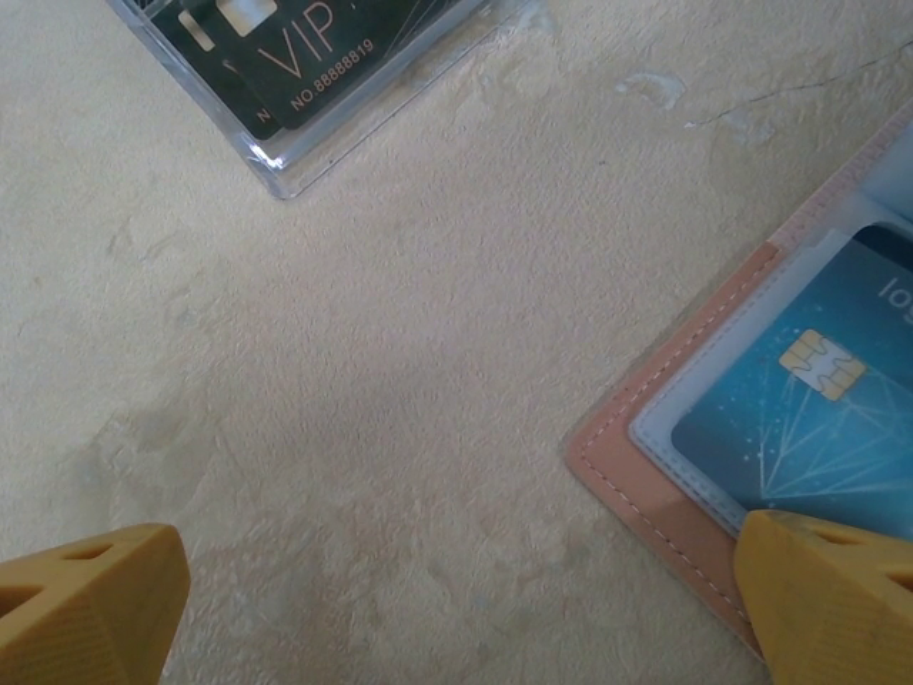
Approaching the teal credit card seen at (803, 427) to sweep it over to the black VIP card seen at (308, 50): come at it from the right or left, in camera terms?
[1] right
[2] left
1
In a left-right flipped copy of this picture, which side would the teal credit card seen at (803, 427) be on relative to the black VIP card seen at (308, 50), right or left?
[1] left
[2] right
1
